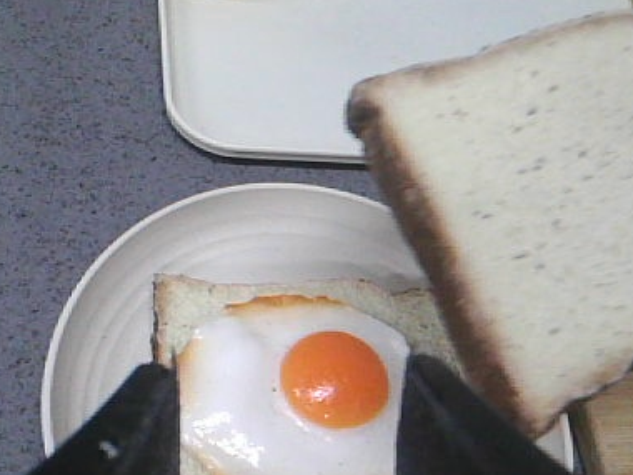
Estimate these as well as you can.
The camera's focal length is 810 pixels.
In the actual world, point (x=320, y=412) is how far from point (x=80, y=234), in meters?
0.132 meters
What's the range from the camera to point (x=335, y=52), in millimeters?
459 millimeters
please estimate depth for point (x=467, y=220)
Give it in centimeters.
21.8 centimeters
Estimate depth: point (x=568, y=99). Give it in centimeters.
22.8 centimeters
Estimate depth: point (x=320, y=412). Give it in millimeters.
301 millimeters
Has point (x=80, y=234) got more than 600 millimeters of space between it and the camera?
no
